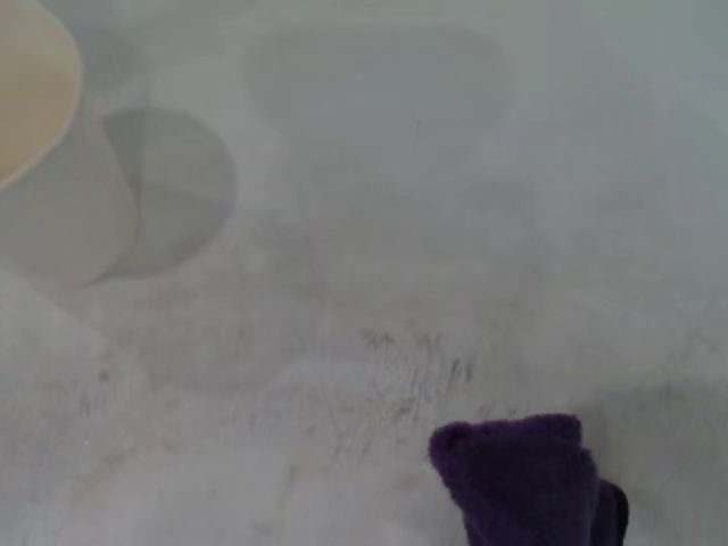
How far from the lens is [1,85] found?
0.731 feet

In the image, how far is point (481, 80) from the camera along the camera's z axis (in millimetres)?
291

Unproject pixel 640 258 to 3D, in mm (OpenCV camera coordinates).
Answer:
(102, -6, 262)

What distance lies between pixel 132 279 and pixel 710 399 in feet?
0.689

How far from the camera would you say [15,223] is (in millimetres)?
187

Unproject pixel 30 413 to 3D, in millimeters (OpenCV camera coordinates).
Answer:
(-116, 47, 236)

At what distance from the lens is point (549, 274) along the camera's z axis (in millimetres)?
259

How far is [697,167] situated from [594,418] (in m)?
0.113

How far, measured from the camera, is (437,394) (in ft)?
0.791

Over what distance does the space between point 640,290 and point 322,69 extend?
0.512ft

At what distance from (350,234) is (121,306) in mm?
88

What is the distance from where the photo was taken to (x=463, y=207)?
269 mm

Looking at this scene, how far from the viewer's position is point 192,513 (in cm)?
22.5

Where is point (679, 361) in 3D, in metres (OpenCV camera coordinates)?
(0.109, 0.031, 0.247)

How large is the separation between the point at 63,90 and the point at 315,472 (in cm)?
14.9

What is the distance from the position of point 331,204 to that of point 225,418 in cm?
9.0

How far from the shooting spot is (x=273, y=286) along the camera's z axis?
25.5 centimetres

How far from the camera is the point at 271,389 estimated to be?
241 mm
